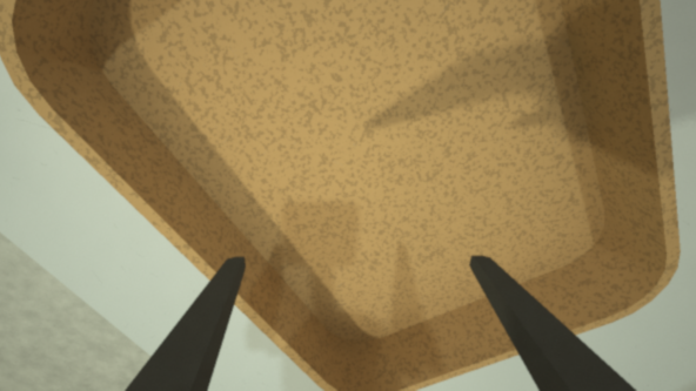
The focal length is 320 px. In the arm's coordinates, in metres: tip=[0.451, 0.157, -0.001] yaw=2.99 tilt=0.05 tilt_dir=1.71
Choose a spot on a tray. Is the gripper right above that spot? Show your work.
Tray: at (370, 142)
Going straight down, the gripper lands at: (341, 149)
Gap right in the image ≈ 0.017 m
Gap up in the image ≈ 0.004 m
Image right, in the arm's axes = (cos(yaw), sin(yaw)) = (cos(2.99), sin(2.99)) = (-0.989, 0.151)
Image up, in the arm's axes = (-sin(yaw), cos(yaw)) = (-0.151, -0.989)
Move = gap right × image right + gap up × image up = 0.017 × (-0.989, 0.151) + 0.004 × (-0.151, -0.989) = (-0.017, -0.001) m
Target = tip + move = (0.451, 0.157) + (-0.017, -0.001) = (0.434, 0.156) m
Distance to move = √((-0.017)² + (-0.001)²) = 0.017 m
Lined up (within 0.02 m)? 0.017 < 0.02, so yes
